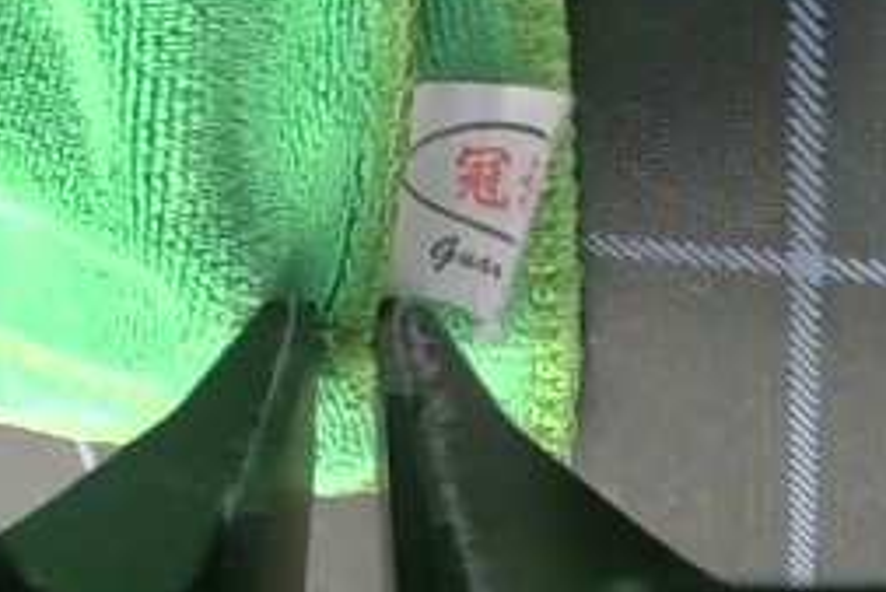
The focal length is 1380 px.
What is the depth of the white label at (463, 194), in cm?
14.5
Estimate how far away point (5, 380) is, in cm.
19.2
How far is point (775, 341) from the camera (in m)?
0.147
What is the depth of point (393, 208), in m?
0.146
